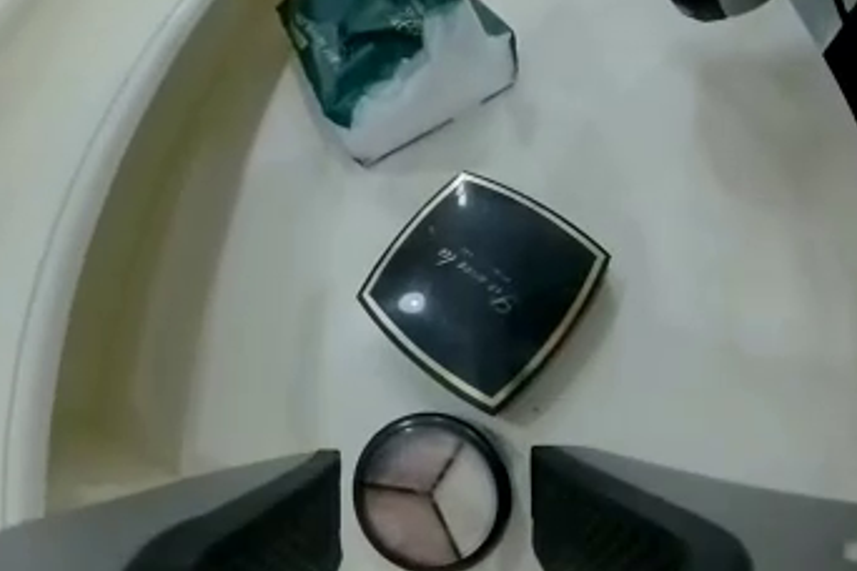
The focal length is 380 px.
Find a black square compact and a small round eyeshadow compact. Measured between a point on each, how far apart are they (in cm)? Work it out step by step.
Black square compact: pixel (479, 286), depth ≈ 11.8 cm
Small round eyeshadow compact: pixel (429, 497), depth ≈ 10.0 cm
Gap across the image ≈ 6.3 cm
Depth gap = 11.8 - 10.0 = 1.8 cm
Straight-line distance = √(gap across the image² + depth gap²) = √(6.3² + 1.8²) = 6.6 cm
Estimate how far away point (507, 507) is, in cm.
9.7
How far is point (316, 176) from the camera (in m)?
0.181
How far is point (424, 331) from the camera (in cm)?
11.8
